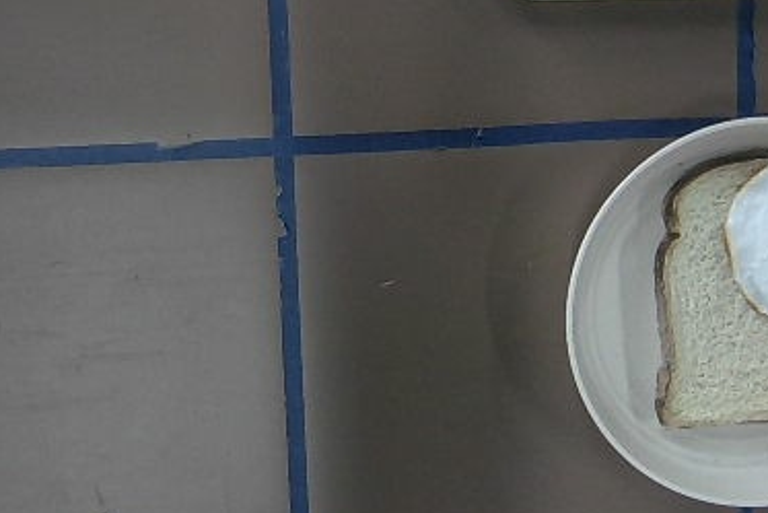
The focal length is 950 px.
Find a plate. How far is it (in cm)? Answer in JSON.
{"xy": [764, 464], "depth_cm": 50.1}
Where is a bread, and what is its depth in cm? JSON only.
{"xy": [738, 367], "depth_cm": 48.8}
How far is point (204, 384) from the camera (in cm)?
50.2
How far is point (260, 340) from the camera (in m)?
0.50
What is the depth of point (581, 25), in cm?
48.9
